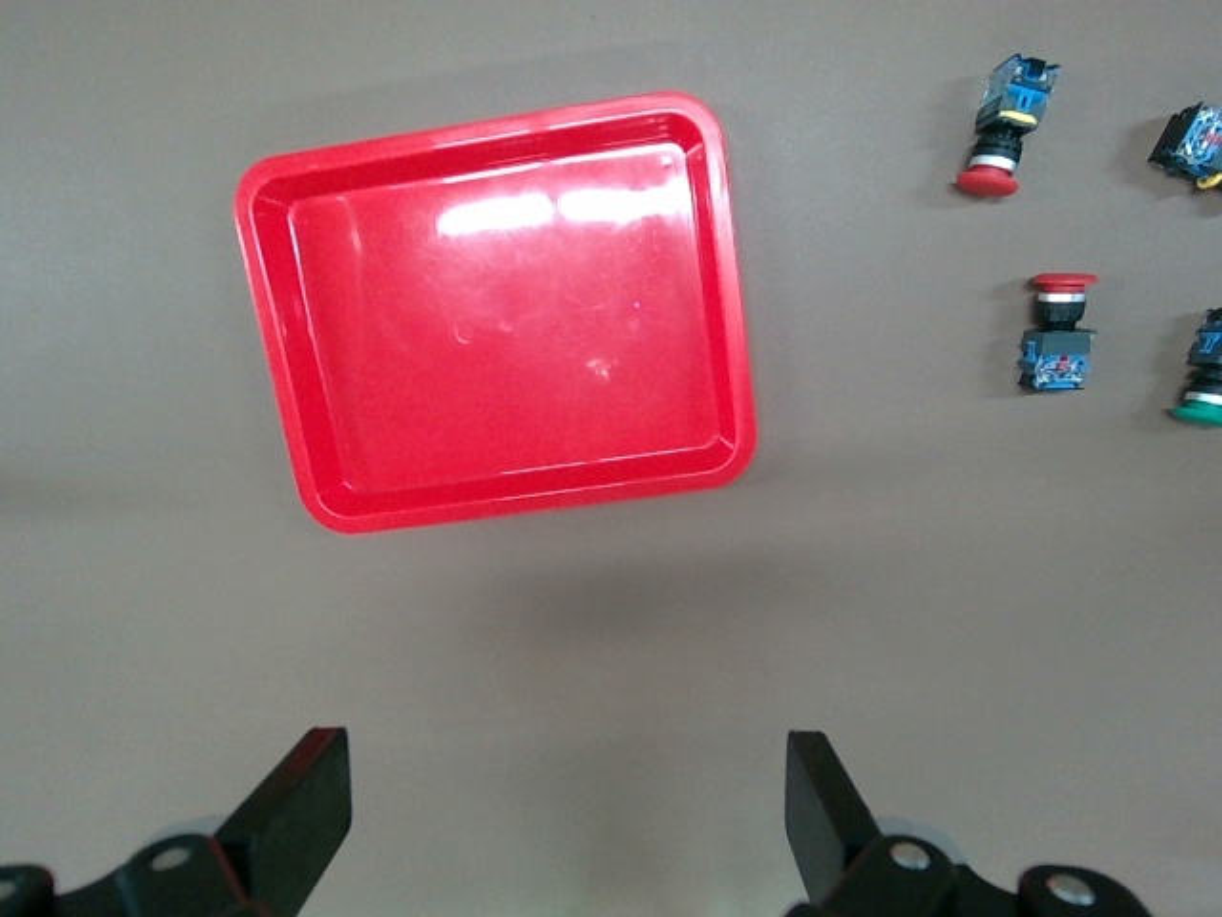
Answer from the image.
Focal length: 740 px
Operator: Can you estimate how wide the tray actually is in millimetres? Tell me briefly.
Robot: Probably around 328 mm.
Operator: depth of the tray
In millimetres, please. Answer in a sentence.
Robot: I'd estimate 526 mm.
